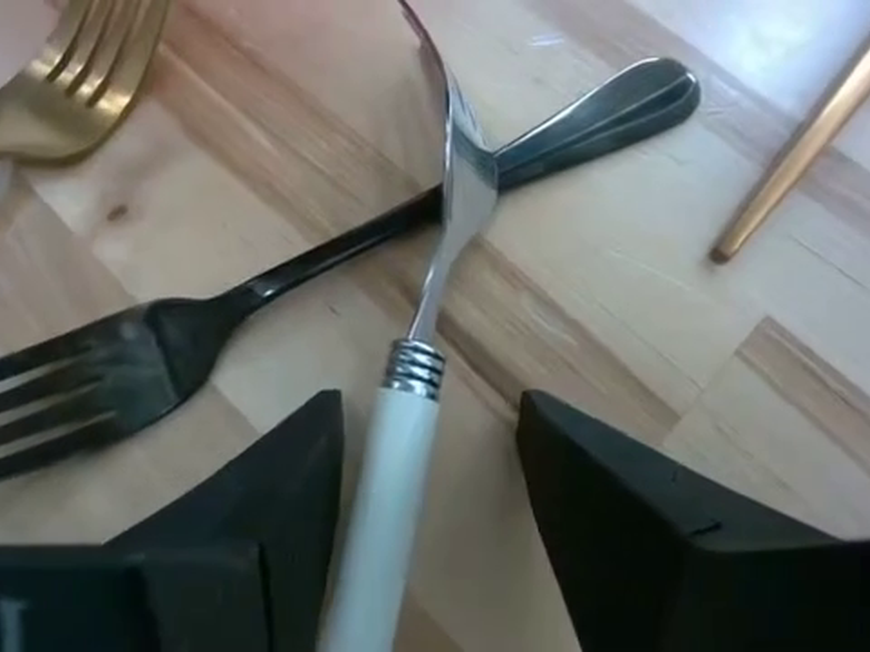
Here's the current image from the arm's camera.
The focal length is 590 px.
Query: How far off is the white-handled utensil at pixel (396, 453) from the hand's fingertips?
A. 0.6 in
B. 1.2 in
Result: A.
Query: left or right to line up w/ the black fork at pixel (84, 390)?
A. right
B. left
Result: B.
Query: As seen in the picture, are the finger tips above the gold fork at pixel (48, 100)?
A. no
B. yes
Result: A.
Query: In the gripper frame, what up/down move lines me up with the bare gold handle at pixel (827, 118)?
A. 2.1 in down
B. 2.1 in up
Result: B.
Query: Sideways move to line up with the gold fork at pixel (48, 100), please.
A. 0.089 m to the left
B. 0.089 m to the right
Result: A.
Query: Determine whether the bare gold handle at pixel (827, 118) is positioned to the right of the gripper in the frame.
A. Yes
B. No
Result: A.
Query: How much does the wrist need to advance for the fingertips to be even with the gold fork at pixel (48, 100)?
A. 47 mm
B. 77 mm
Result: A.
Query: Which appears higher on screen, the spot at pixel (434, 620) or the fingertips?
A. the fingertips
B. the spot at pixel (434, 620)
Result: A.
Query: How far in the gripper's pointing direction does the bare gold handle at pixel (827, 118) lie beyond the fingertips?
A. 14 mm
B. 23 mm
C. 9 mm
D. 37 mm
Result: D.
